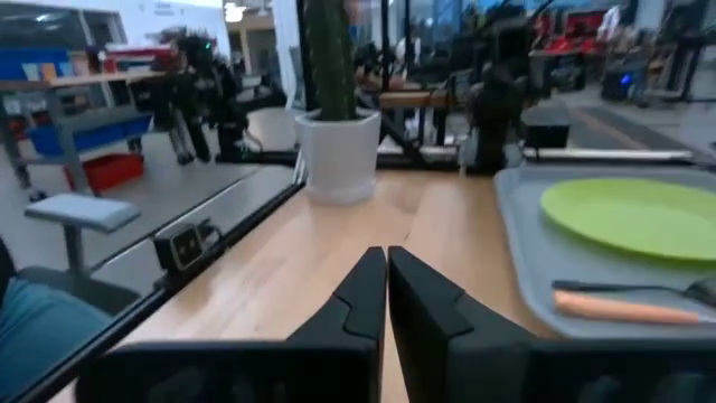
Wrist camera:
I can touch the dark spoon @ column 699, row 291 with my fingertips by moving 0.311 m right, 0.141 m down and 0.193 m forward.
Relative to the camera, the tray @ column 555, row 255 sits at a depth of 0.417 m.
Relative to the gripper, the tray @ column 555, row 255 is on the right.
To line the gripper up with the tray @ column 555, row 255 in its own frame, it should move 0.218 m right and 0.148 m down.
